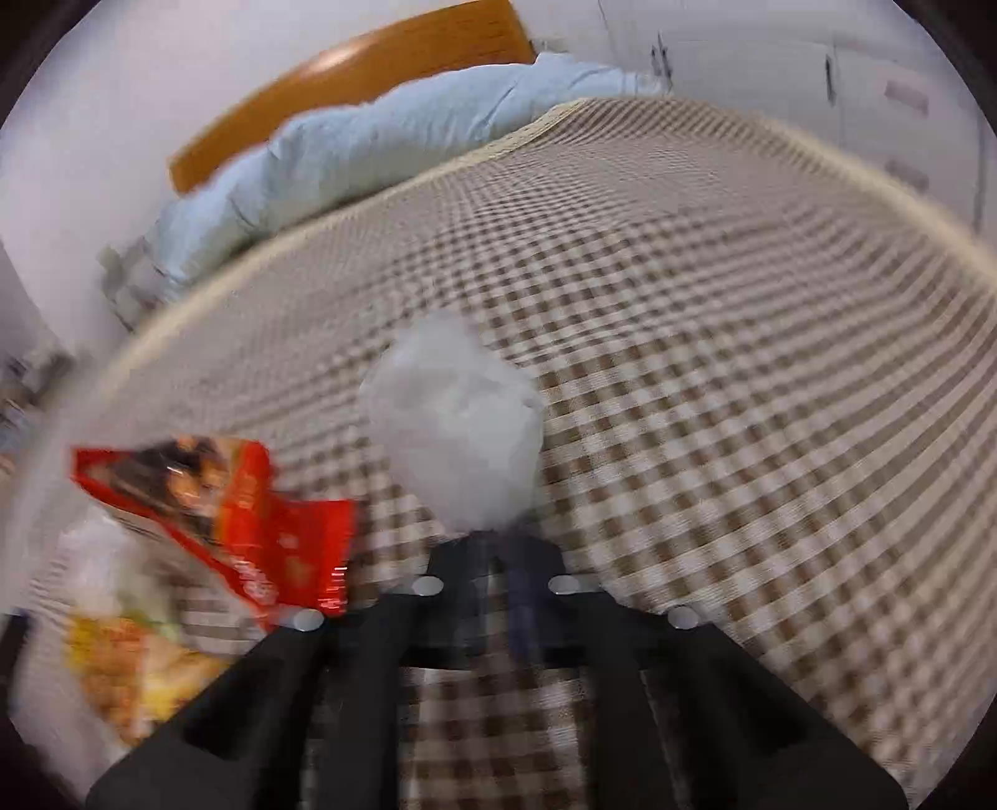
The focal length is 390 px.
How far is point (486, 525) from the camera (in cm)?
10.9
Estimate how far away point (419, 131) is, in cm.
51.4
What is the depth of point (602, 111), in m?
0.426
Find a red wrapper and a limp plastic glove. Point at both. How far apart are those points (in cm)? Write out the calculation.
Red wrapper: at (275, 549), depth: about 11.1 cm
Limp plastic glove: at (455, 414), depth: about 11.7 cm
Difference in the image plane: about 7.9 cm
Depth difference = 11.7 - 11.1 = 0.6 cm
Distance = sqrt(difference in the image plane^2 + depth difference^2) = sqrt(7.9^2 + 0.6^2) = 7.9 cm
